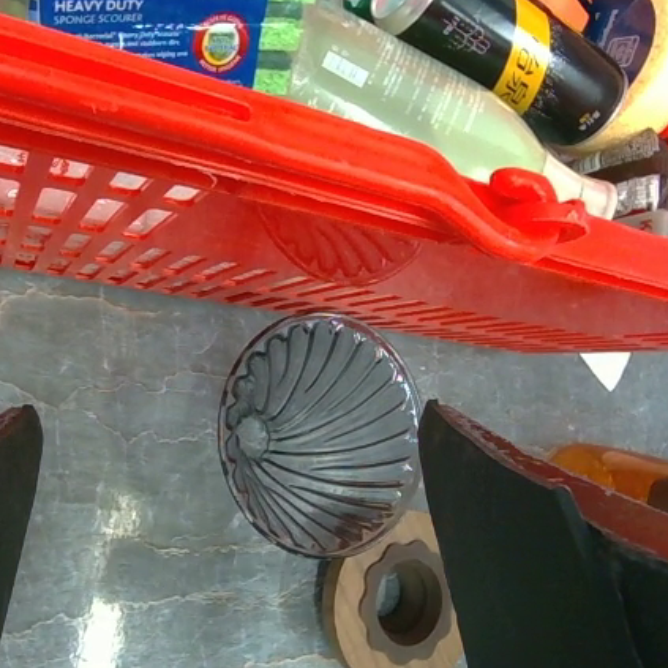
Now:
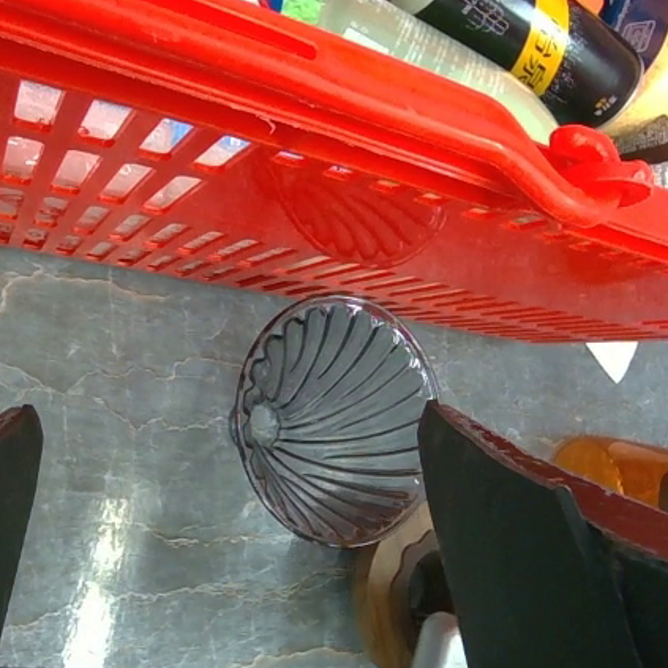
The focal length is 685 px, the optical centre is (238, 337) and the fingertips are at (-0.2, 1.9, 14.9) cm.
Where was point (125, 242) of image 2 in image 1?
[112, 263]
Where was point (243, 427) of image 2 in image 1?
[226, 442]
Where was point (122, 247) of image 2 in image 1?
[109, 267]
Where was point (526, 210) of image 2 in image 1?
[470, 246]
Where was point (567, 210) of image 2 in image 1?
[504, 249]
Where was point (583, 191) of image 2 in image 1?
[519, 231]
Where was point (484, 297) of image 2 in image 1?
[465, 313]
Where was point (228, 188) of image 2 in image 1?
[199, 219]
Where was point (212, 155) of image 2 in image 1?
[178, 192]
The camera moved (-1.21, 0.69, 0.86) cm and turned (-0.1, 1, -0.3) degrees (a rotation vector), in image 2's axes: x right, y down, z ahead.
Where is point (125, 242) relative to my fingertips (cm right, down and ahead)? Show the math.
In image 1: (112, 263)
Lens distortion: small
Without the rotation = (112, 263) rotated by (0.1, -1, 0.3) degrees = (100, 261)
Shift in x = 100 - 125 = -25 px
Pixels from centre = 100 - 238 = -138 px
Depth = (focal length * move right - pixels from centre * move ahead) / shift = (685 * (-1.21) - (-138) * 0.86) / (-25) = (-828.85 - (-118.68)) / (-25) = -710.17 / (-25) = 28.4 cm
Right of the camera = (x - centre x) * depth / focal length = (125 - 238) * 28.4 / 685 = -4.7 cm
Down from the camera = (y - centre y) * depth / focal length = (242 - 337) * 28.4 / 685 = -3.9 cm
From the fingertips = (right, down, depth) - fingertips = (-4.7, -3.9, 28.4) - (-0.2, 1.9, 14.9) = (-4.5, -5.8, 13.5) cm
Between the fingers? no
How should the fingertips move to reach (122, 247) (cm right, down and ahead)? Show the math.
In image 1: (109, 267)
Lens distortion: small
Without the rotation = (109, 267) rotated by (0.1, -1, 0.3) degrees = (97, 265)
Shift in x = 97 - 122 = -25 px
Pixels from centre = 97 - 238 = -141 px
Depth = (focal length * move right - pixels from centre * move ahead) / shift = (685 * (-1.21) - (-141) * 0.86) / (-25) = (-828.85 - (-121.26)) / (-25) = -707.59 / (-25) = 28.3 cm
Right of the camera = (x - centre x) * depth / focal length = (122 - 238) * 28.3 / 685 = -4.8 cm
Down from the camera = (y - centre y) * depth / focal length = (247 - 337) * 28.3 / 685 = -3.7 cm
From the fingertips = (right, down, depth) - fingertips = (-4.8, -3.7, 28.3) - (-0.2, 1.9, 14.9) = (-4.6, -5.6, 13.4) cm
Between the fingers? no
